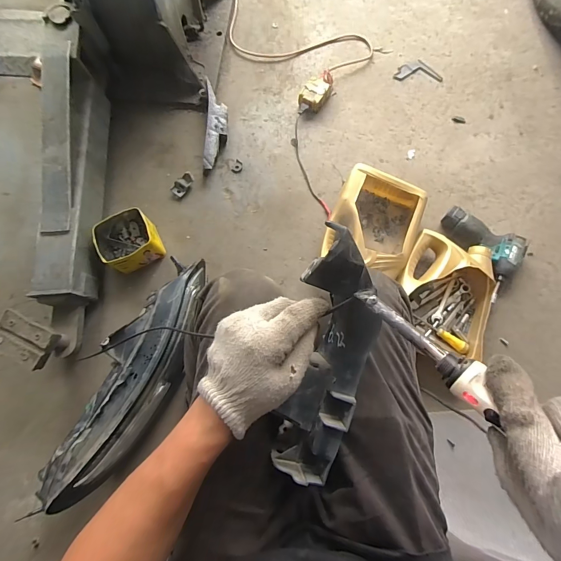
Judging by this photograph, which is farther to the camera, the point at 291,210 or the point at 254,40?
the point at 254,40

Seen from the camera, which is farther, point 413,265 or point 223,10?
point 223,10

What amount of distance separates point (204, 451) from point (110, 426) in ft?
1.554

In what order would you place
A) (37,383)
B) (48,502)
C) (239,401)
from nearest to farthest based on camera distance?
(239,401) → (48,502) → (37,383)

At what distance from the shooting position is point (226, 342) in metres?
0.276

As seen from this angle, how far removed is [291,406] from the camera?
0.333m

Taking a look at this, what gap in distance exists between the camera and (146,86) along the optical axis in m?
0.944

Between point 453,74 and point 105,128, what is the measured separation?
1.057 metres

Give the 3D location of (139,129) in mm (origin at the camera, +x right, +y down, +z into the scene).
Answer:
(-413, -443, 947)

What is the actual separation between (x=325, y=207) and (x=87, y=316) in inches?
26.98

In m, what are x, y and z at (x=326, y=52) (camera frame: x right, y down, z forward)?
(0.150, -0.733, 1.042)

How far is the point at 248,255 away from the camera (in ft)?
2.829

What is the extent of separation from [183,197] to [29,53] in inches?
28.95

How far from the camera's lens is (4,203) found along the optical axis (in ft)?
3.054

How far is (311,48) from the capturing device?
3.460ft

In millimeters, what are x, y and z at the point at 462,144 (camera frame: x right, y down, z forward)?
(527, -395, 940)

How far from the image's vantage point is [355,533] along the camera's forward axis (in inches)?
13.84

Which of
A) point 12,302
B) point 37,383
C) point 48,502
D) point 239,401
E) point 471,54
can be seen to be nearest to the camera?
point 239,401

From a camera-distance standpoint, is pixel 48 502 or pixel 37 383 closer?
pixel 48 502

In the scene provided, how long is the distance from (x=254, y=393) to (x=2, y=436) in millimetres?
853

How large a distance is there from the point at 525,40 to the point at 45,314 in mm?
1639

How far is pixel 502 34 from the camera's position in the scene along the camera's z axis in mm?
1035

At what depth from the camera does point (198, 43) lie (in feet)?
3.390
